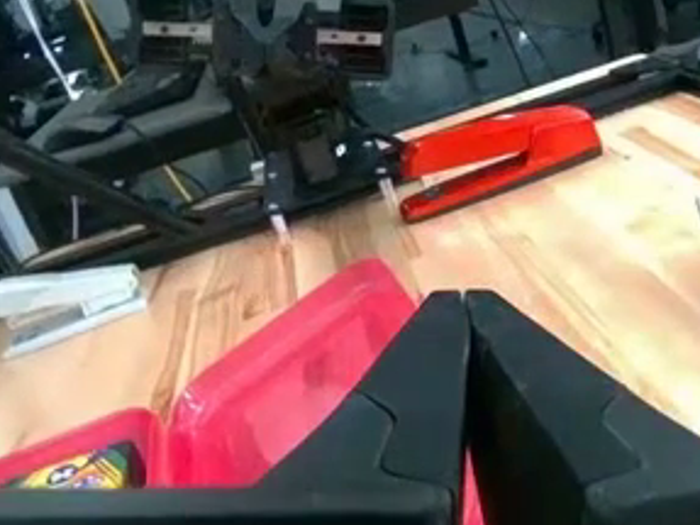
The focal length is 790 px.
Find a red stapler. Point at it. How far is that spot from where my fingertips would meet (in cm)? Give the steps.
Where the fingertips would meet: at (473, 320), depth: about 10.9 cm
Red stapler: at (540, 140), depth: about 66.0 cm
Ahead = object depth - fingertip depth = 66.0 - 10.9 = 55.1 cm
Right of the fingertips: about 10.9 cm
Down from the fingertips: about -5.6 cm
Total distance = sqrt(ahead^2 + right^2 + down^2) = sqrt(55.1^2 + 10.9^2 + (-5.6)^2) = 56.4 cm
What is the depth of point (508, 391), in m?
0.078
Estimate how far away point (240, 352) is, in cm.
43.0
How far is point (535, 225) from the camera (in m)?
0.581
